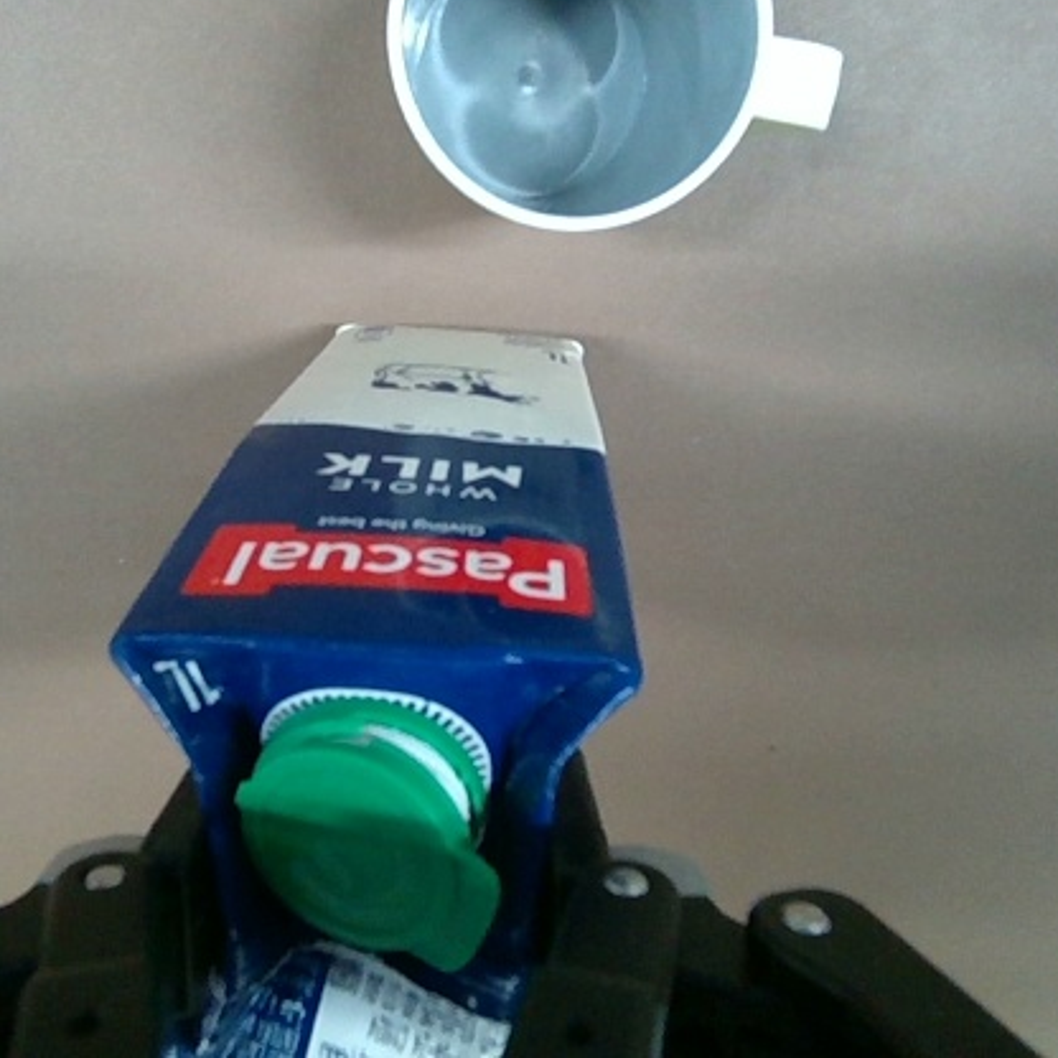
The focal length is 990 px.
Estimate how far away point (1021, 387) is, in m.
0.335
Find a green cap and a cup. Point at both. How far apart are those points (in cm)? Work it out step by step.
Green cap: at (362, 797), depth ≈ 12.2 cm
Cup: at (588, 54), depth ≈ 29.6 cm
Gap across the image ≈ 17.2 cm
Depth gap = 29.6 − 12.2 = 17.4 cm
Total distance = √(gap across the image² + depth gap²) = √(17.2² + 17.4²) = 24.5 cm
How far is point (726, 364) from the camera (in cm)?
32.9
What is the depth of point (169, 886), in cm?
12.1
